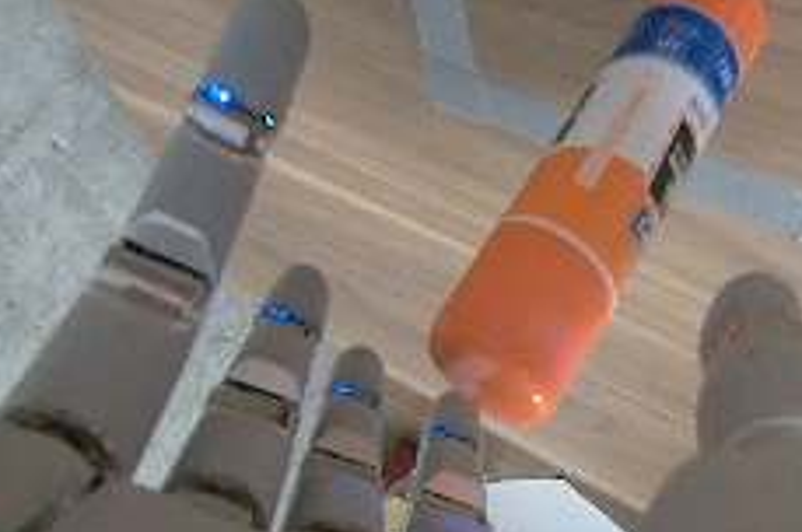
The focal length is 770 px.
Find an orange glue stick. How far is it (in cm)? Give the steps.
Pixel: (607, 183)
Edges: (548, 151), (659, 217)
Apparent size = √((659 − 548)² + (217 − 151)²) = 129 px
Physical size ≈ 2.3 cm
Depth = focal length × physical size ÷ apparent size = 770 × 2.3 ÷ 129 = 13.7 cm
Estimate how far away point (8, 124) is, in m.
0.37
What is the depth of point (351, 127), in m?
0.30
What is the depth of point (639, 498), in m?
0.42
